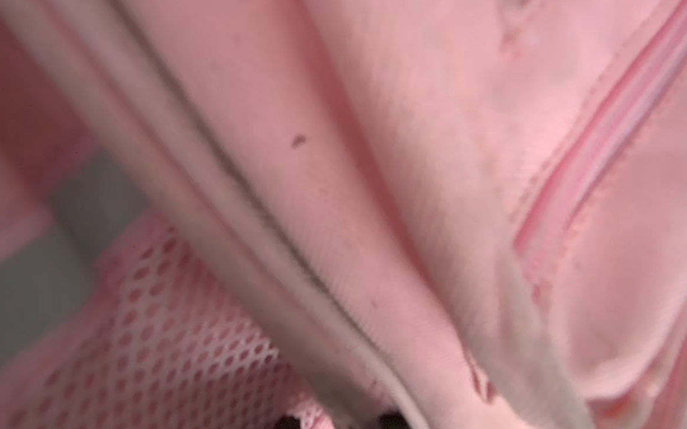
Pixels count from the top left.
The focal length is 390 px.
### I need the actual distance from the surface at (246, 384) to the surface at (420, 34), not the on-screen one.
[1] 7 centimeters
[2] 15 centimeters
1

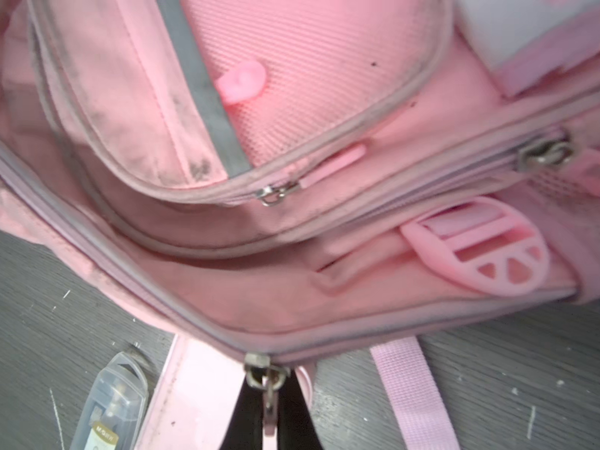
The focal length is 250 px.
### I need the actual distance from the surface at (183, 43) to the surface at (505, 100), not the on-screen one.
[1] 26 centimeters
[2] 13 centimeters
2

